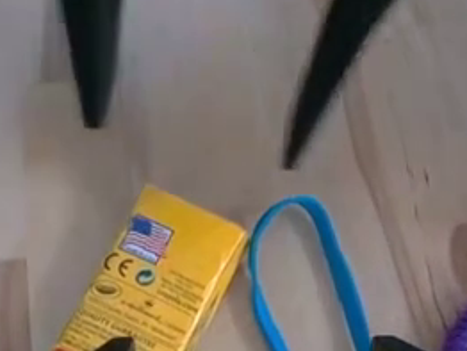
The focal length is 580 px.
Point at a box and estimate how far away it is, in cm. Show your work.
Pixel: (136, 310)
Edges: (86, 292), (194, 348)
Span in pixels = √((194 - 86)² + (348 - 292)²) = 122 px
Real span ≈ 3.7 cm
Distance from the camera = focal length × real span / span in pixels = 580 × 3.7 / 122 = 17.6 cm
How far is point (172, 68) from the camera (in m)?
0.225
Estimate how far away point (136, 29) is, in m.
0.231
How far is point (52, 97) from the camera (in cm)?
21.6
